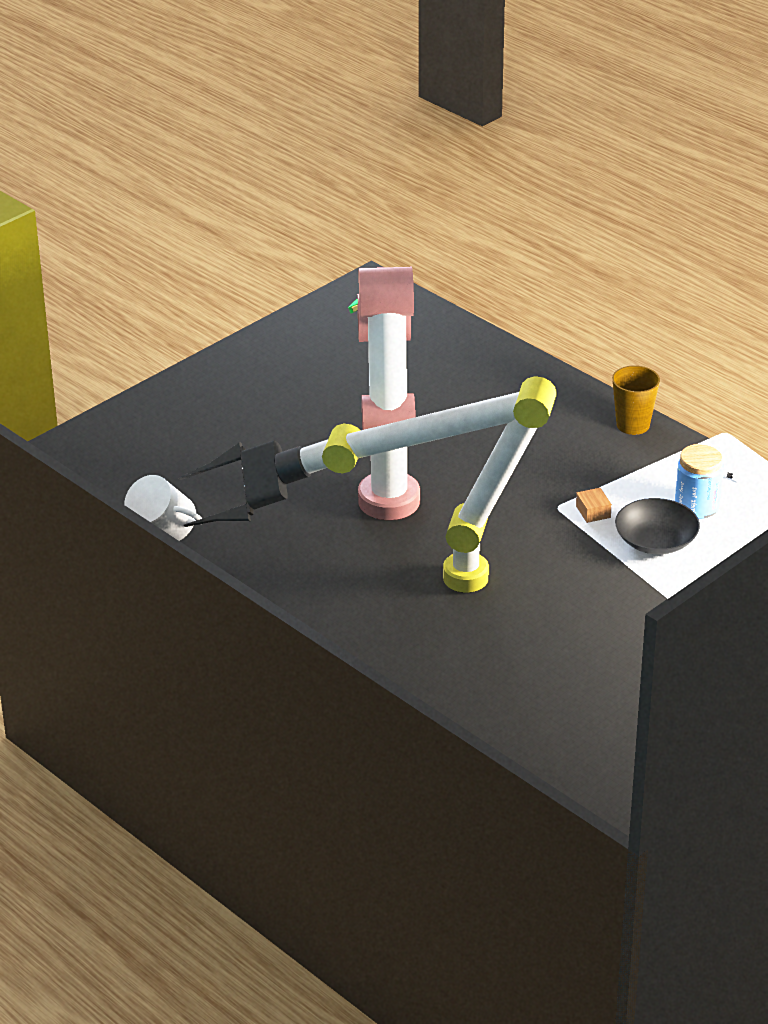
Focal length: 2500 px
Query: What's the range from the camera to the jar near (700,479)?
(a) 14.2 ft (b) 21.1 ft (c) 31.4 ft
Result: a
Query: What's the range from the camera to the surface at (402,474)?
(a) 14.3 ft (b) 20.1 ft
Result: a
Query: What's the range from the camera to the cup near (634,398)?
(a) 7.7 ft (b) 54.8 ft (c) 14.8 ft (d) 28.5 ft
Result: c
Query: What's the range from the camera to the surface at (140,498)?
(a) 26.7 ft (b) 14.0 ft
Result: b
